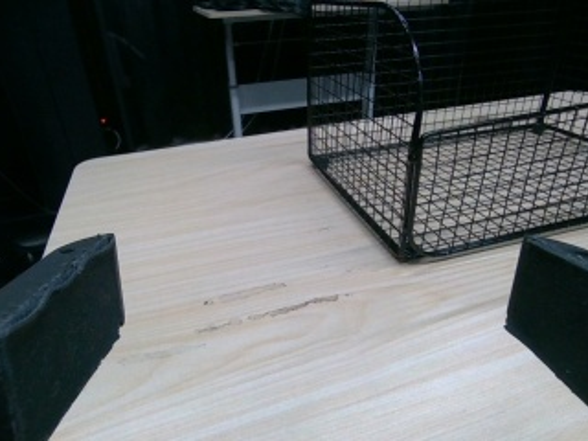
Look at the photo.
nearer the camera? point (135, 269) or point (252, 335)
Answer:
I'd say point (252, 335).
nearer the camera? point (243, 392) or point (230, 92)
Answer:
I'd say point (243, 392).
How far does the camera sit from point (175, 228) (millimetres)?
Answer:
Estimated at 353 mm.
What's the distance from my viewpoint to point (252, 243) (millimetres)?
Answer:
It's 328 mm away.
In this picture, how far from the camera is point (236, 228) (millimetres)?
Answer:
It's 349 mm away.
Give me the direct distance from point (252, 335) to point (236, 228). Answer in millimetres.
Answer:
My estimate is 126 mm.
